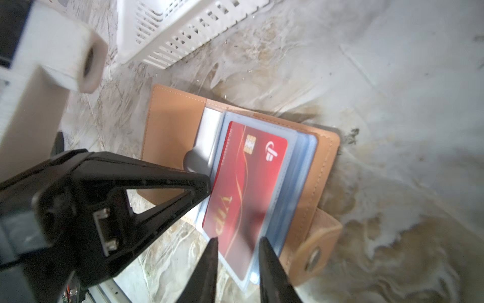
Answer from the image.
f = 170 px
What is the maximum extent of the red credit card? Answer: 8.5 cm.
